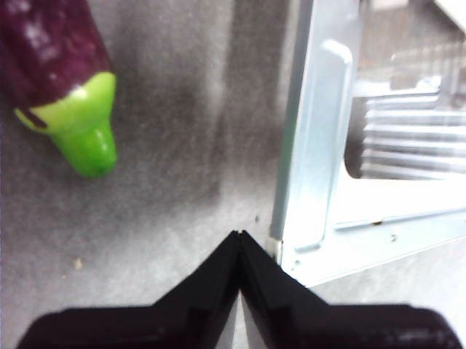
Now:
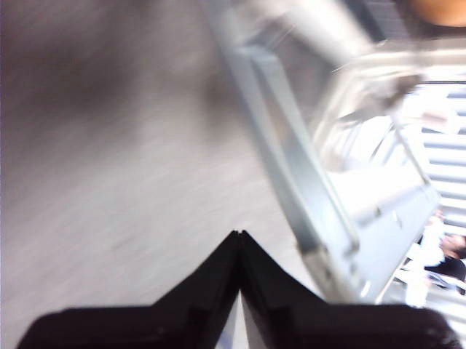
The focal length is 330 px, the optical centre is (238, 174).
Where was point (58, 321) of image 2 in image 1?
on the gripper
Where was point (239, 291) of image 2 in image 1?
on the gripper
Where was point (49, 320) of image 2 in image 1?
on the gripper
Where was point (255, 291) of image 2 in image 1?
on the gripper
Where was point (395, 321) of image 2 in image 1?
on the gripper
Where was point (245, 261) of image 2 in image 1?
on the gripper
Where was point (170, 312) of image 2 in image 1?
on the gripper
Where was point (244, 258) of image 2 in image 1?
on the gripper
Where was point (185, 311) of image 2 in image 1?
on the gripper
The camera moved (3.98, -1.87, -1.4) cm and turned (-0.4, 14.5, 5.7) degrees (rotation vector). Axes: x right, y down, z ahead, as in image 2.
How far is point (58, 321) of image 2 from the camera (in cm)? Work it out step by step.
Match in image 1: it moves with the camera, so can't triangulate
Depth ≈ 5.5 cm
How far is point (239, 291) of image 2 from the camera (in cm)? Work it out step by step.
Match in image 1: it moves with the camera, so can't triangulate
Depth ≈ 11.8 cm
